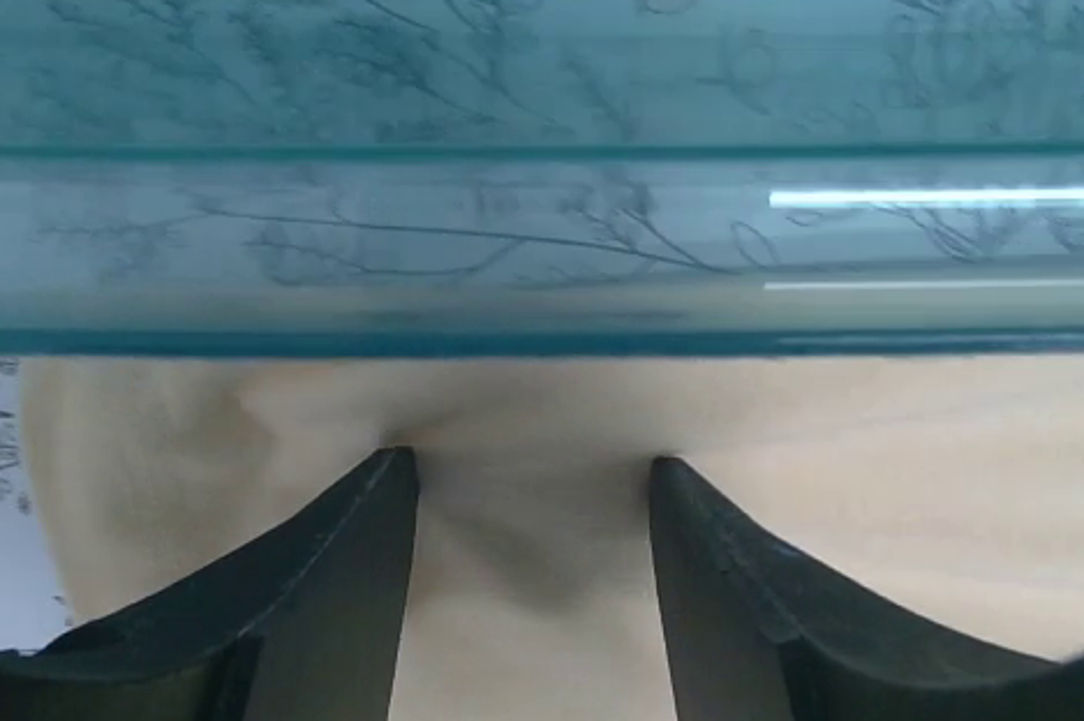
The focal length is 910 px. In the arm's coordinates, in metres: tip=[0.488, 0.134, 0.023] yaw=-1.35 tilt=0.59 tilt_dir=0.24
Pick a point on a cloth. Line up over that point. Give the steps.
Cloth: at (1050, 504)
Spot straight below the gripper: (528, 464)
Gap right in the picture ≈ 0.089 m
Gap up in the picture ≈ -0.007 m
Picture right, in the arm's axes = (cos(yaw), sin(yaw)) = (cos(-1.35), sin(-1.35)) = (0.219, -0.976)
Picture up, in the arm's axes = (-sin(yaw), cos(yaw)) = (0.976, 0.219)
Move = gap right × picture right + gap up × picture up = 0.089 × (0.219, -0.976) + (-0.007) × (0.976, 0.219) = (0.013, -0.088) m
Goal = tip + move = (0.488, 0.134) + (0.013, -0.088) = (0.501, 0.046) m
Distance to move = √(0.013² + (-0.088)²) = 0.089 m
Lined up to begin with (within 0.02 m)? 0.089 ≥ 0.02, so no
